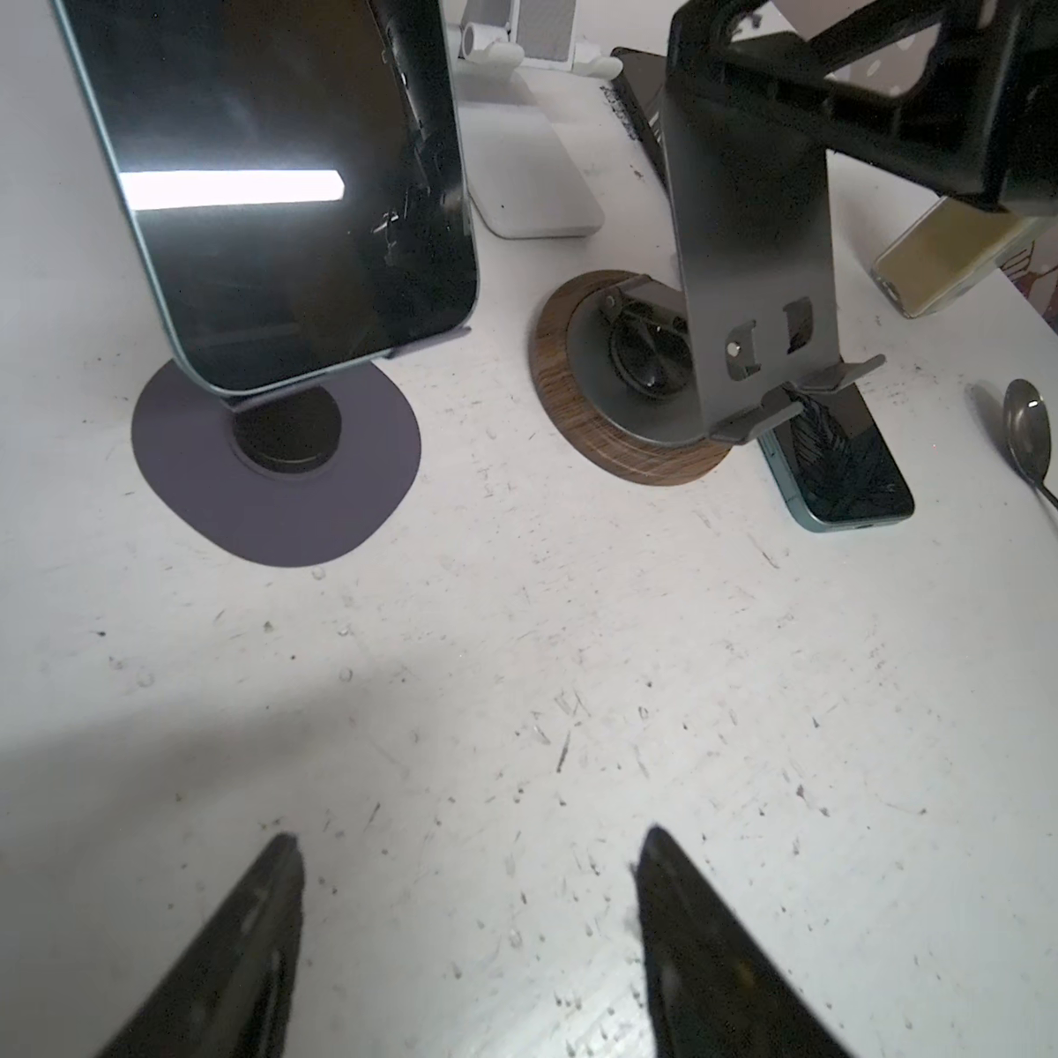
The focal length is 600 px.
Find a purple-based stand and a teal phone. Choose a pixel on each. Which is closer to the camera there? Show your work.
Purple-based stand: at (191, 486), depth ≈ 17.3 cm
Teal phone: at (838, 473), depth ≈ 26.4 cm
Compare the depths: 17.3 < 26.4
Answer: purple-based stand
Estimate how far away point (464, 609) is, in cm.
18.5
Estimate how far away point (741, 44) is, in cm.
15.4
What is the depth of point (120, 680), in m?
0.15
